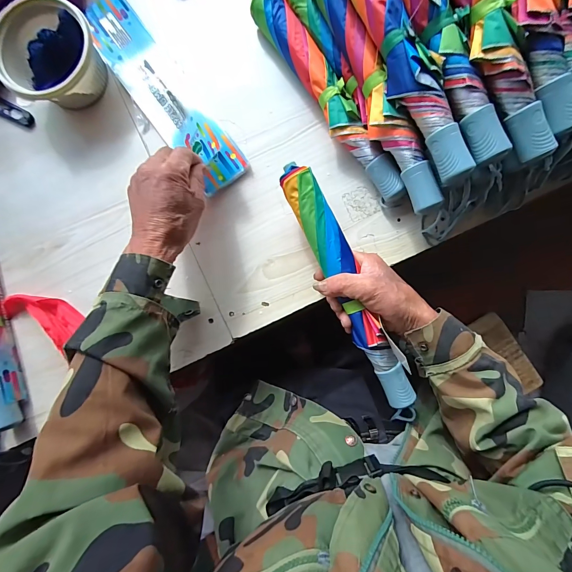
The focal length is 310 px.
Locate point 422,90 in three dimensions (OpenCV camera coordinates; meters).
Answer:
(0.149, -0.213, 0.329)

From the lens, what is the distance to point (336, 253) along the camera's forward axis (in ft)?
1.29

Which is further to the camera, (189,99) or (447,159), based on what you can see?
(189,99)

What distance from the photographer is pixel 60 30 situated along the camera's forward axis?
0.44 meters

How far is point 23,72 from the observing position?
1.527 ft

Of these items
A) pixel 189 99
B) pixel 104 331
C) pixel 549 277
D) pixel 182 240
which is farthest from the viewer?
pixel 549 277

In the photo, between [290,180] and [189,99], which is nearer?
[290,180]

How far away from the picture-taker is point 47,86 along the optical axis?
17.99 inches

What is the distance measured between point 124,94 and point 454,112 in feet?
1.54

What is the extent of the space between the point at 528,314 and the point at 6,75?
4.871 feet

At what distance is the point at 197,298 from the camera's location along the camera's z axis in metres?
0.47

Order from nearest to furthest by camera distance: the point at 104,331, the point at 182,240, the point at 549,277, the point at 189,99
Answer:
the point at 104,331
the point at 182,240
the point at 189,99
the point at 549,277

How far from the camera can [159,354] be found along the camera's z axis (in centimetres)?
35.0

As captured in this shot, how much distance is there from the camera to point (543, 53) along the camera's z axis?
1.024ft

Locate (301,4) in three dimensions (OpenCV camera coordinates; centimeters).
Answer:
(2.3, -38.1, 42.1)

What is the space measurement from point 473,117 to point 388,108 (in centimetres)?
9.4

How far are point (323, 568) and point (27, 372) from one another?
49.8cm

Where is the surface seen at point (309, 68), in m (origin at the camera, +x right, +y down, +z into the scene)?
(0.034, -0.292, 0.420)

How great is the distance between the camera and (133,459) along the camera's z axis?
0.29 m

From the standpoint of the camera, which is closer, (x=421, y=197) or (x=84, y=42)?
(x=421, y=197)

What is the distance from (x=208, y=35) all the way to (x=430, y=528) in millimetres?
661

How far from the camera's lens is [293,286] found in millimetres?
458

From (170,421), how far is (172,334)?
0.10 m
